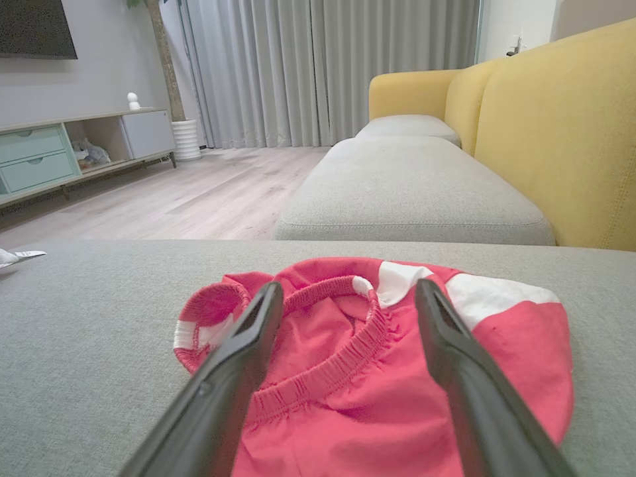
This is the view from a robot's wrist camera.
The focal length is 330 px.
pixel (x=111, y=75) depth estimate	2831mm
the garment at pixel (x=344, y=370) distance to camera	180mm
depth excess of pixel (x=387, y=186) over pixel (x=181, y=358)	509mm
